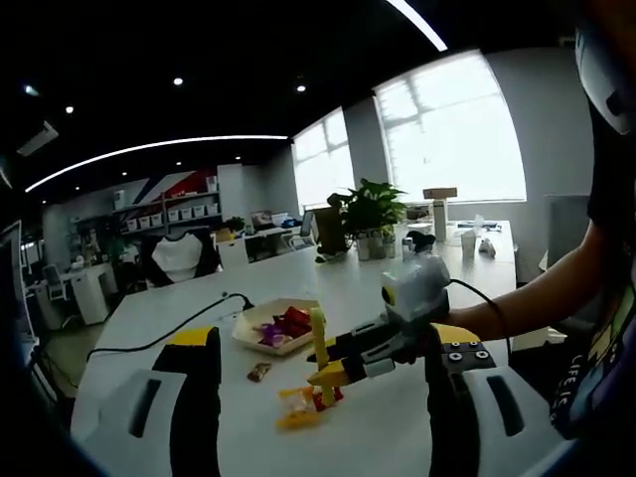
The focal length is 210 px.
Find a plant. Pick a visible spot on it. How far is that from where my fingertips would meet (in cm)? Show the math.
Where the fingertips would meet: at (319, 316), depth ≈ 12.4 cm
Plant: at (372, 206), depth ≈ 89.4 cm
Ahead = object depth - fingertip depth = 89.4 - 12.4 = 77.0 cm
Right of the fingertips ≈ 21.5 cm
Down from the fingertips ≈ -18.3 cm
Total distance = √(ahead² + right² + down²) = √(77.0² + 21.5² + (-18.3)²) = 82.0 cm
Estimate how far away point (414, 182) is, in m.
2.315
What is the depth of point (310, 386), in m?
0.236
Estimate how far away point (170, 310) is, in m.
0.534
